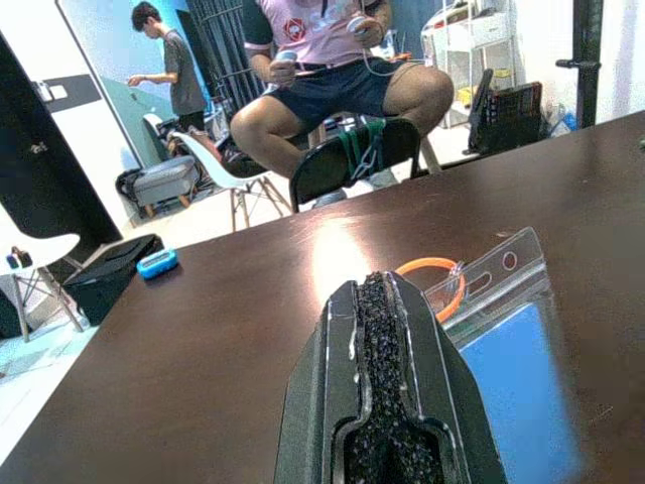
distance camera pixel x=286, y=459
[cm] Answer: ~6.4 centimetres
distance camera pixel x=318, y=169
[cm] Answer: ~108.2 centimetres
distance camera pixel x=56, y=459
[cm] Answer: ~37.4 centimetres
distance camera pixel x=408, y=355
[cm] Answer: ~7.4 centimetres
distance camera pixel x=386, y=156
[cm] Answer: ~113.1 centimetres
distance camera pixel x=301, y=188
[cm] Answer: ~109.9 centimetres
